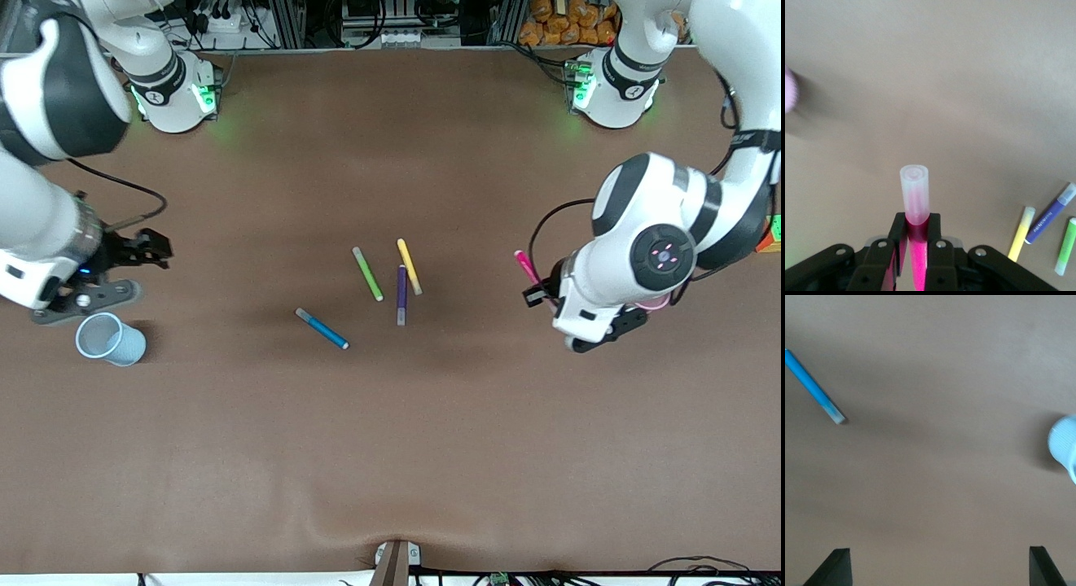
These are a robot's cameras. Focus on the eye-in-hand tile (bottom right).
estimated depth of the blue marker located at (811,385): 461 mm
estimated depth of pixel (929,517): 510 mm
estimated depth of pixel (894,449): 485 mm
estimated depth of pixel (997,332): 421 mm
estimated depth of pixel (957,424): 463 mm
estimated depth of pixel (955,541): 517 mm
